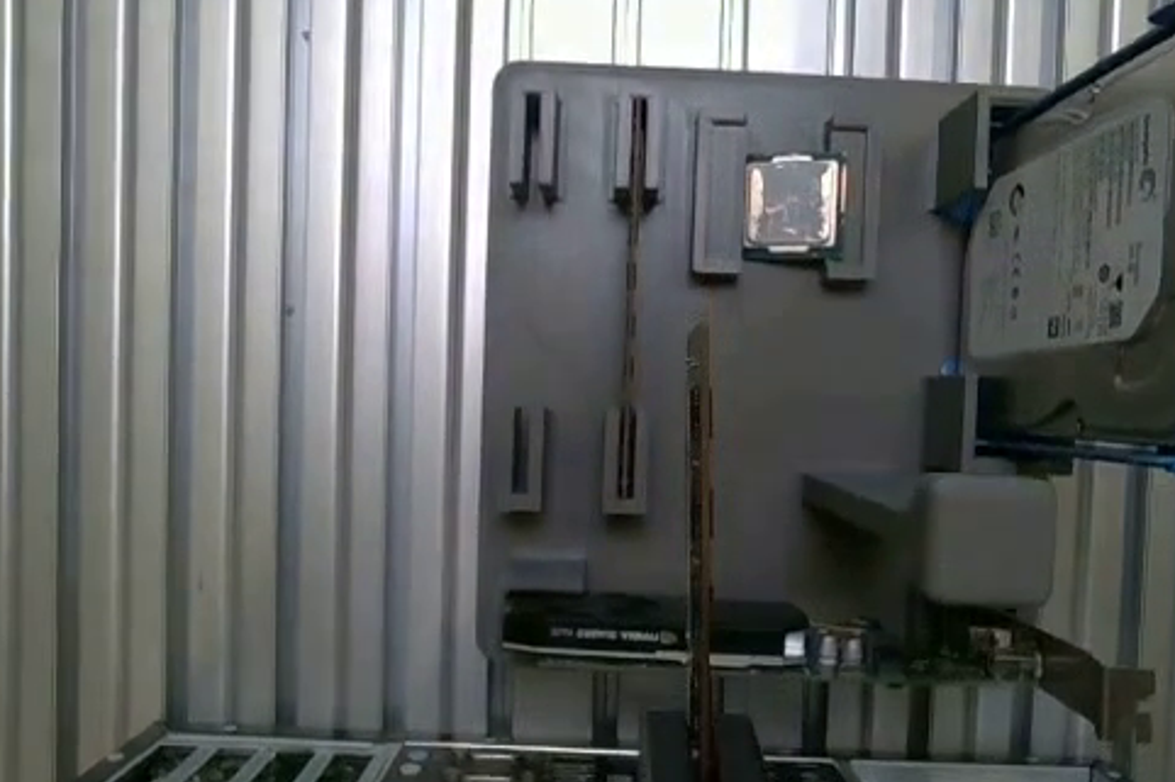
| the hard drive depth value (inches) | 9.3 |
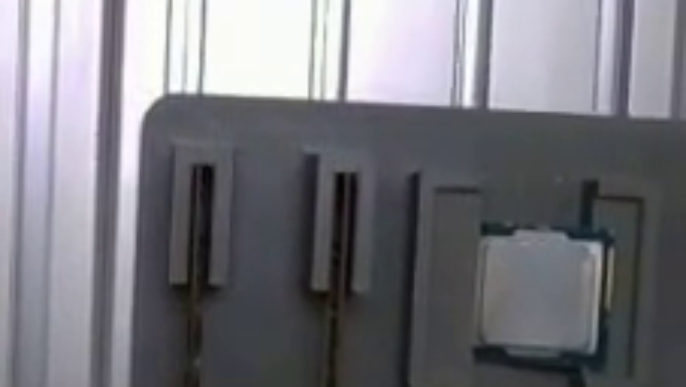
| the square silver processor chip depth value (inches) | 12.3 |
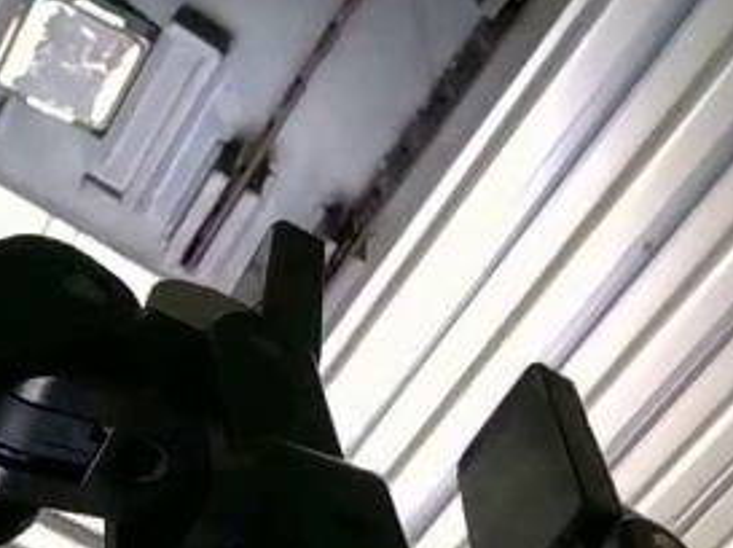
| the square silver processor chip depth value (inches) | 11.5 |
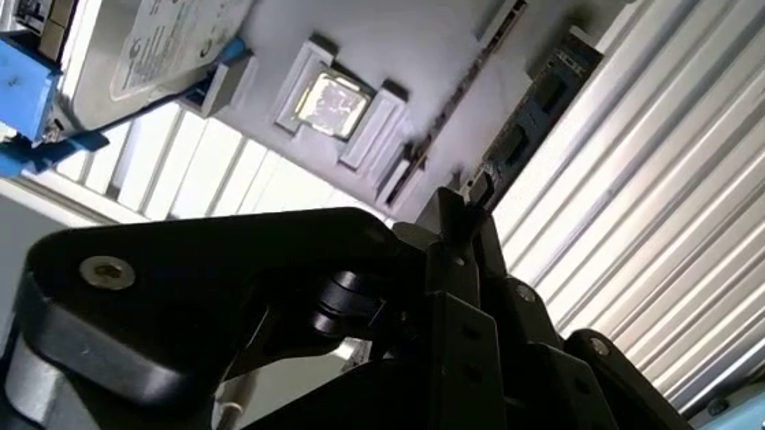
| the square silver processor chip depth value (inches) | 12.2 |
